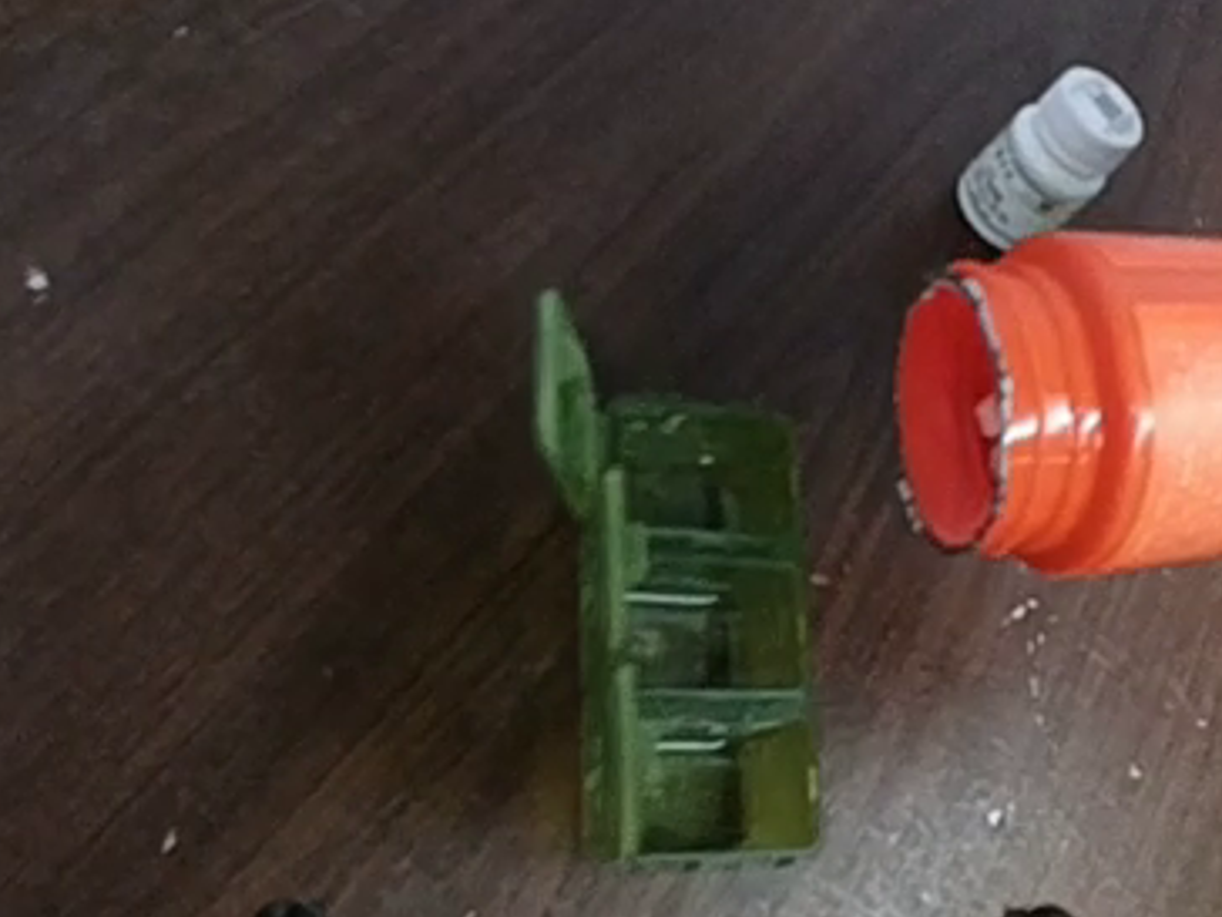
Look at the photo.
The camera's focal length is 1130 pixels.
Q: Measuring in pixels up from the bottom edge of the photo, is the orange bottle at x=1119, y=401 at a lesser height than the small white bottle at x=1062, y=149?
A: yes
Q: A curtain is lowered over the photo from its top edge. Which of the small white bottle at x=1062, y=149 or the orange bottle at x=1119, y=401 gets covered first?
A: the small white bottle
